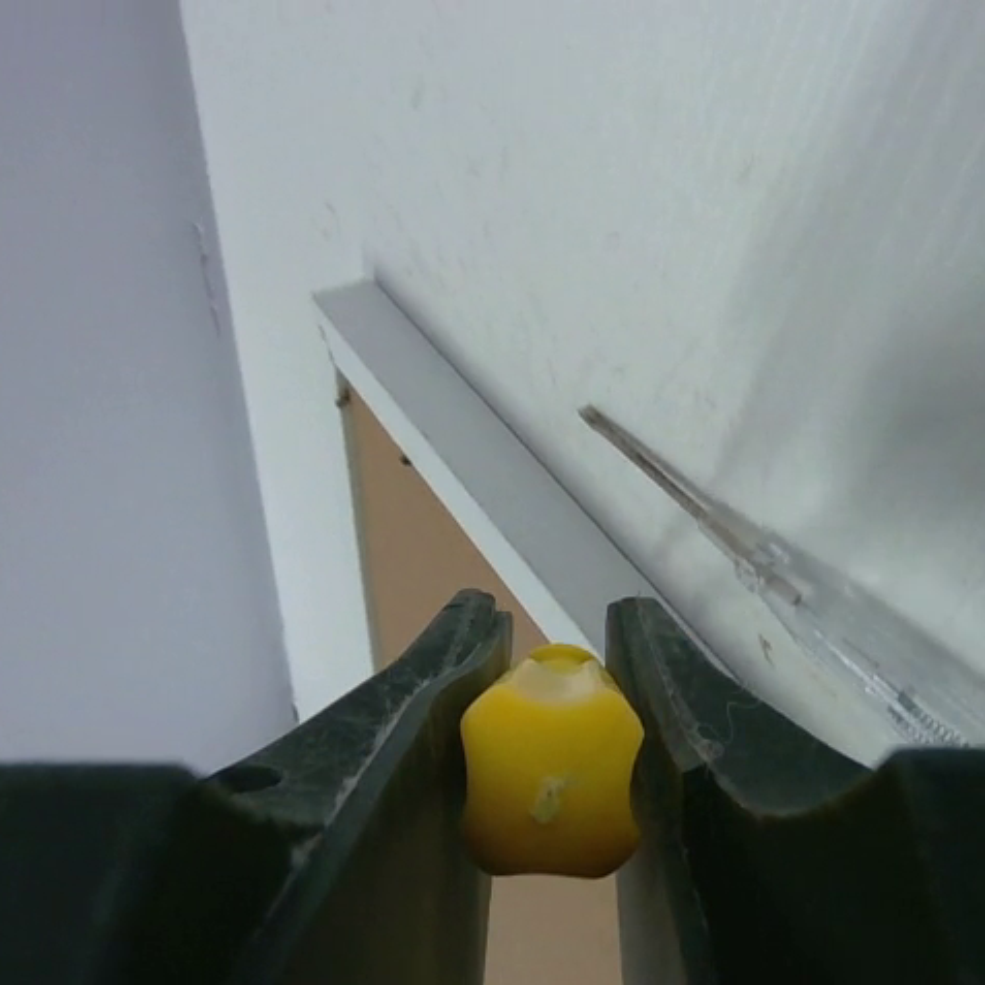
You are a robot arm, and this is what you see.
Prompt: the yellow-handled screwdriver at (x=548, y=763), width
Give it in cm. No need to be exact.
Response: Close to 2 centimeters.

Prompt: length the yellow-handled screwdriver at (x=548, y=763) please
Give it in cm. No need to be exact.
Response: Maybe 3 centimeters.

